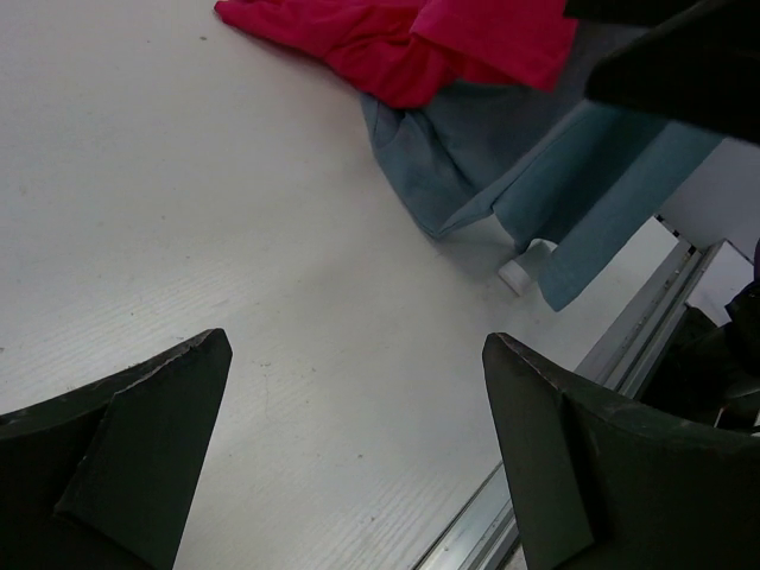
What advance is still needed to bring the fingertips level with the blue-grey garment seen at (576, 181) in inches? 8.4 inches.
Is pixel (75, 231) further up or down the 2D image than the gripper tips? Up.
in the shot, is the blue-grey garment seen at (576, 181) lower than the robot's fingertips No.
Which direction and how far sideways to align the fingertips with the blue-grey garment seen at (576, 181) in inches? Right by 6.4 inches.
